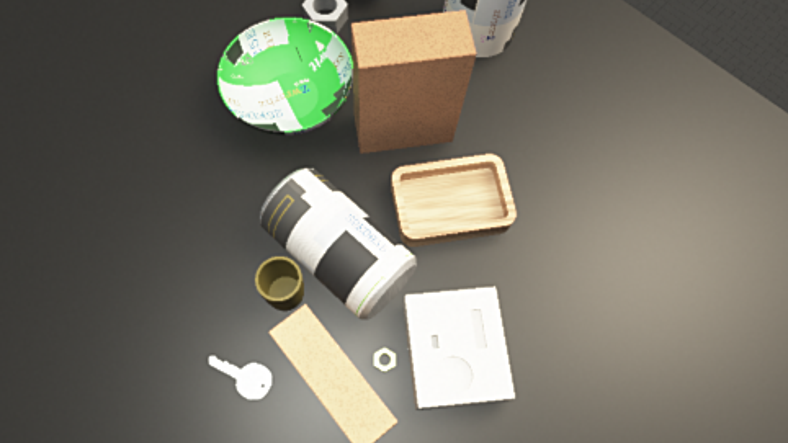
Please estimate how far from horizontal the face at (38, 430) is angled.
0 deg

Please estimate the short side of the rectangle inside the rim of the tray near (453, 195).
0.056 m

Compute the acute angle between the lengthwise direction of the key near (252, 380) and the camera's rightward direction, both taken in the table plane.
26 deg

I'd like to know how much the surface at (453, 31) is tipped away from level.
0 deg

